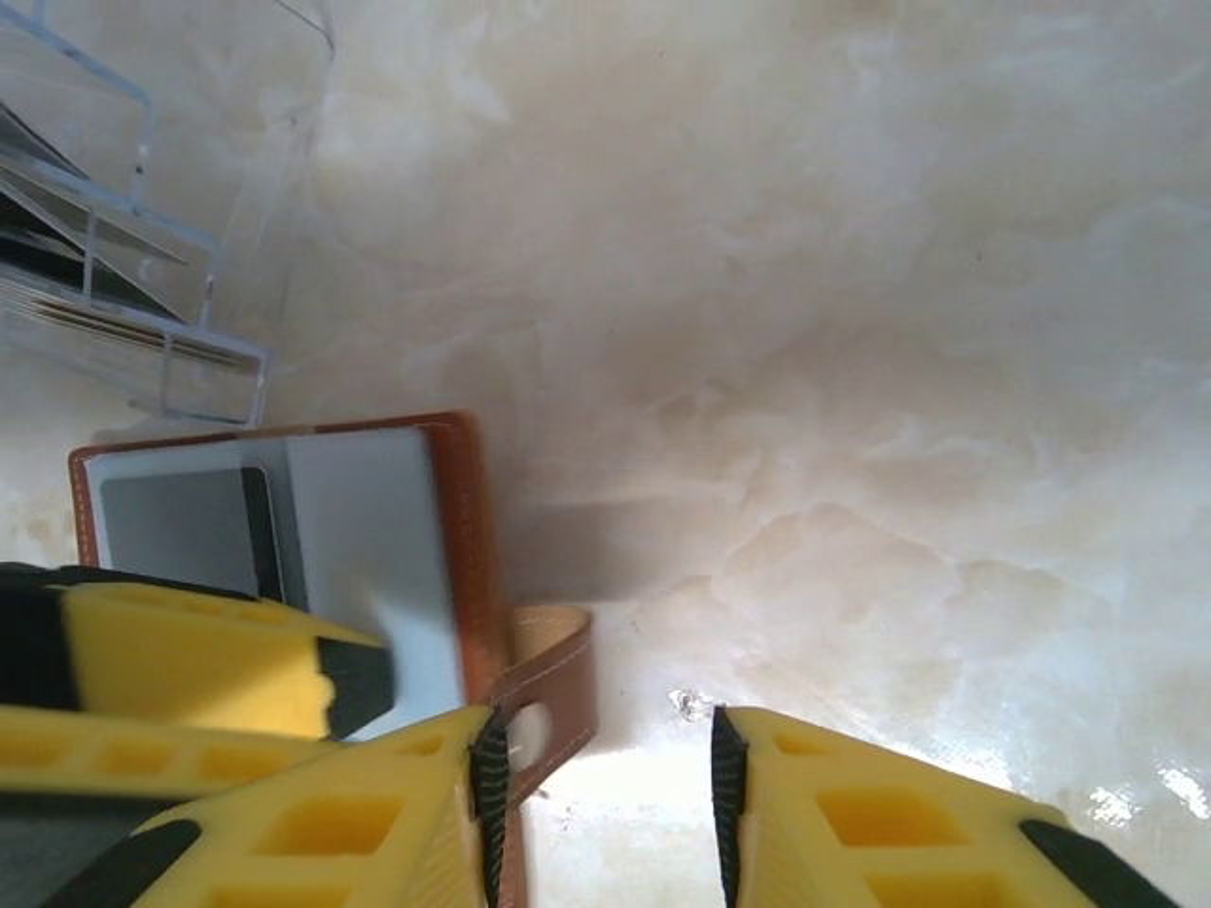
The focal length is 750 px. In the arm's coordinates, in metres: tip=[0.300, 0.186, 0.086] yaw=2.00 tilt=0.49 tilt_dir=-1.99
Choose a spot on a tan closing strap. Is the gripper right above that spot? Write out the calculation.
Tan closing strap: at (553, 672)
Going straight down, the gripper lands at: (722, 591)
Gap right in the image ≈ -0.032 m
Gap up in the image ≈ -0.015 m
Image right, in the arm's axes = (cos(yaw), sin(yaw)) = (cos(2.00), sin(2.00)) = (-0.416, 0.909)
Image up, in the arm's axes = (-sin(yaw), cos(yaw)) = (-0.909, -0.416)
Move = gap right × image right + gap up × image up = -0.032 × (-0.416, 0.909) + (-0.015) × (-0.909, -0.416) = (0.027, -0.023) m
Target = tip + move = (0.300, 0.186) + (0.027, -0.023) = (0.327, 0.163) m
Length of the move = √(0.027² + (-0.023)²) = 0.035 m
Lined up (within 0.02 m)? 0.035 ≥ 0.02, so no
